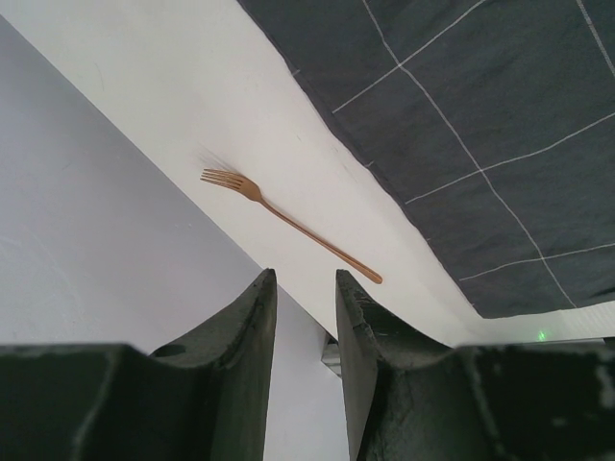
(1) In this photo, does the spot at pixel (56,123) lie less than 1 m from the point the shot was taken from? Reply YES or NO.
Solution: YES
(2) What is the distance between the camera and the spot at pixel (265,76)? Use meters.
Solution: I'd say 0.287 m.
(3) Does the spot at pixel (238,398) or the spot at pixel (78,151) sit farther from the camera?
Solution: The spot at pixel (78,151) is further away.
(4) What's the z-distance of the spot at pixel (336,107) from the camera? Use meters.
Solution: Close to 0.270 m.
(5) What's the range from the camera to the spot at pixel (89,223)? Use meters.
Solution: Estimated at 0.416 m.
